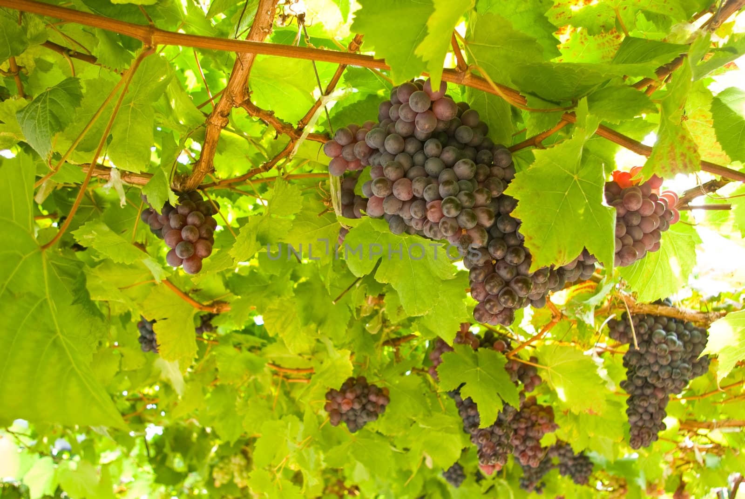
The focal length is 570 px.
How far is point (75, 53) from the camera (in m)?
0.61
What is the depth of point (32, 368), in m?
0.37
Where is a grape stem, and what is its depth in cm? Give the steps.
Position in the image: (100, 145)
Edges: (43, 250), (147, 47)
Span in pixels = √((147 − 43)² + (250 − 47)²) = 228 px
Real span ≈ 19.3 cm
Distance = focal length × real span / span in pixels = 570 × 19.3 / 228 = 48.2 cm
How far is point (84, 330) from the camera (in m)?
0.66
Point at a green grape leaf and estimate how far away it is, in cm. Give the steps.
Position in the image: (565, 202)
Edges: (562, 263), (583, 100)
Span in pixels = √((583 − 562)² + (263 − 100)²) = 164 px
Real span ≈ 12.8 cm
Distance = focal length × real span / span in pixels = 570 × 12.8 / 164 = 44.5 cm
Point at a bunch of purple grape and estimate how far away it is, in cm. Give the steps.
Position in the image: (449, 194)
Edges: (380, 104), (543, 306)
Span in pixels = √((543 − 380)² + (306 − 104)²) = 260 px
Real span ≈ 21.3 cm
Distance = focal length × real span / span in pixels = 570 × 21.3 / 260 = 46.7 cm
